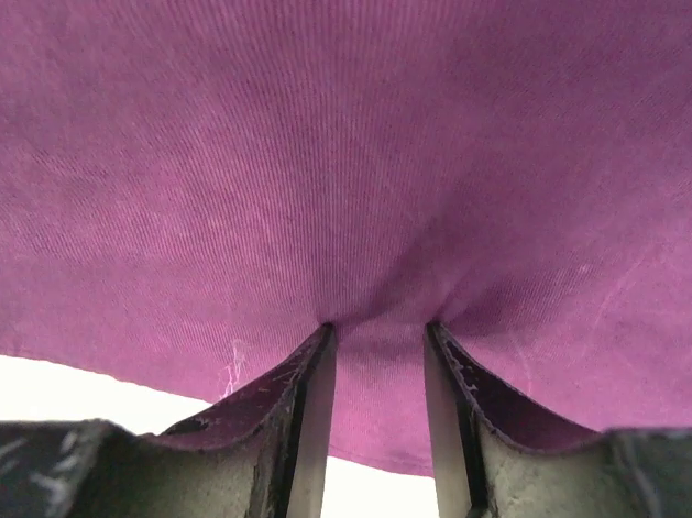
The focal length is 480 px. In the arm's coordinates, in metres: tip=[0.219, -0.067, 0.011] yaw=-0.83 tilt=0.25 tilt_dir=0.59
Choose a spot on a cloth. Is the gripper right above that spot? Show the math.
Cloth: pixel (234, 171)
Spot straight below the gripper: (379, 332)
Gap right in the picture ≈ -0.034 m
Gap up in the picture ≈ 0.057 m
Picture right, in the arm's axes = (cos(yaw), sin(yaw)) = (cos(-0.83), sin(-0.83)) = (0.675, -0.738)
Picture up, in the arm's axes = (-sin(yaw), cos(yaw)) = (0.738, 0.675)
Move = gap right × picture right + gap up × picture up = -0.034 × (0.675, -0.738) + 0.057 × (0.738, 0.675) = (0.019, 0.064) m
New position = tip + move = (0.219, -0.067) + (0.019, 0.064) = (0.238, -0.003) m
Length of the move = √(0.019² + 0.064²) = 0.067 m
Lined up (within 0.02 m)? 0.067 ≥ 0.02, so no
